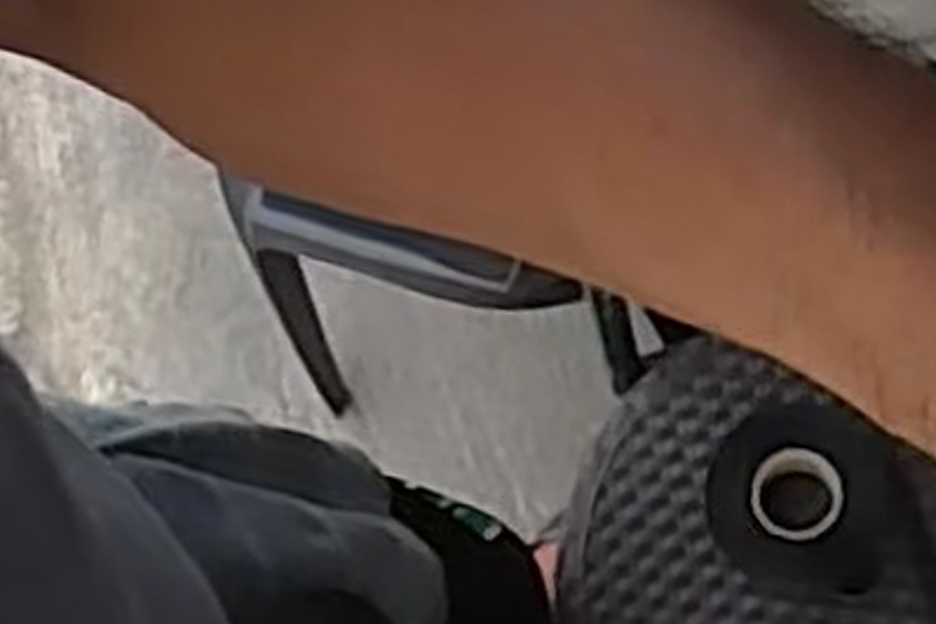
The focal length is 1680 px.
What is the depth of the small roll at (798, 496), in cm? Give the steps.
Endpoints: (800, 399), (800, 589)
True size ≈ 9.9 cm
Apparent size = 589 − 399 = 190 px
Distance = focal length × true size ÷ apparent size = 1680 × 9.9 ÷ 190 = 87.5 cm
